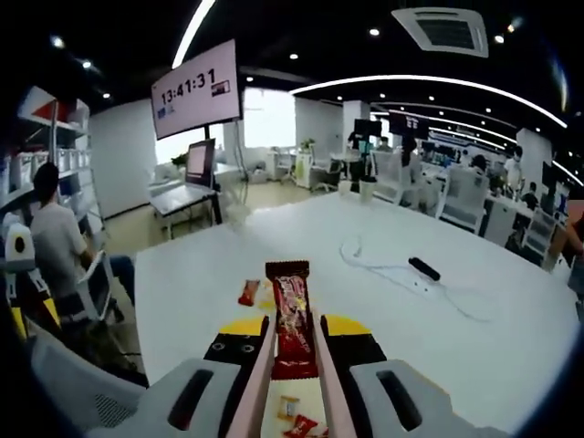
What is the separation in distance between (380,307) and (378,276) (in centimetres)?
10.9

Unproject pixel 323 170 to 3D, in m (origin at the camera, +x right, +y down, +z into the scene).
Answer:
(0.561, -1.117, 3.710)

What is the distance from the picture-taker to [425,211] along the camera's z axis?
206.6 cm

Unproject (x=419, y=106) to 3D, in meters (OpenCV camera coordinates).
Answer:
(3.848, -3.729, 4.213)

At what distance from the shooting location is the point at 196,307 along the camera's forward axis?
36.2 centimetres

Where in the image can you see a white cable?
(372,266)

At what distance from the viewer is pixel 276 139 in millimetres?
5017

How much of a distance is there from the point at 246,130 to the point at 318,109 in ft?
7.994

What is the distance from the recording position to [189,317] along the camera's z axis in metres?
0.336

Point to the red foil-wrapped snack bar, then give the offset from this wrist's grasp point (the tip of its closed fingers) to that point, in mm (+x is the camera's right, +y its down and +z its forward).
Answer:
(290, 315), offset (-14, 7, -3)

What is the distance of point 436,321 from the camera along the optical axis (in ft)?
0.981

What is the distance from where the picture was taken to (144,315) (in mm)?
312

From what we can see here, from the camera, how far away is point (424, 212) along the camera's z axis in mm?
2069

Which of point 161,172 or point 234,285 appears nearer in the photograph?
point 234,285

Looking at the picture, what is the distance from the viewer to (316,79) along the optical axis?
146.30 inches

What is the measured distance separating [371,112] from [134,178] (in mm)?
7164

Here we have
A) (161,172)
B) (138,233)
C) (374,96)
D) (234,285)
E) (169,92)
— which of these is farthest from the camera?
(374,96)

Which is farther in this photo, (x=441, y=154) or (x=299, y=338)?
(x=441, y=154)

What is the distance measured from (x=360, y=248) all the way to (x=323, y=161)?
11.179 feet
